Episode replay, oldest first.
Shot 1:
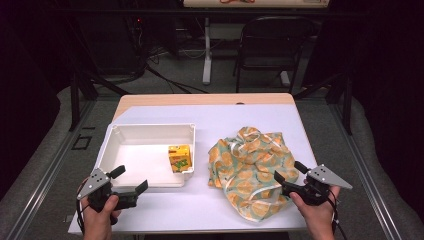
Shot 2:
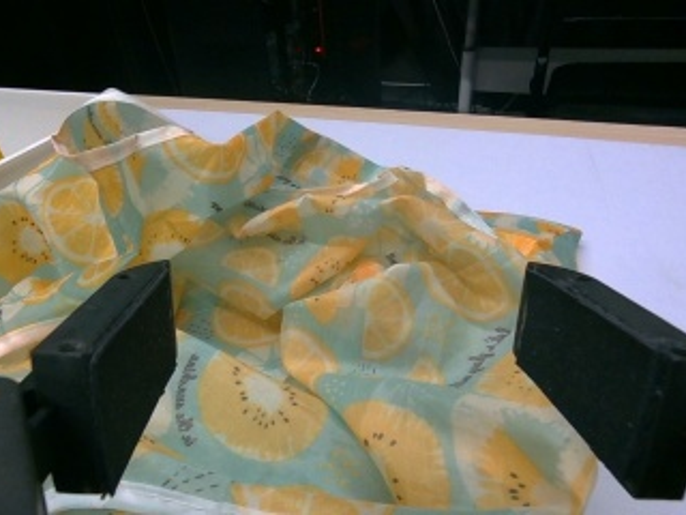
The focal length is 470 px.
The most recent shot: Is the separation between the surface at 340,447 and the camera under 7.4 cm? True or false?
false
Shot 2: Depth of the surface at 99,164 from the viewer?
17 cm
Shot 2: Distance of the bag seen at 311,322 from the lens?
20 cm
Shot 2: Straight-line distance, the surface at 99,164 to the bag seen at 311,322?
10 cm
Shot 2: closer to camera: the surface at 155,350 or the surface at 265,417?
the surface at 155,350
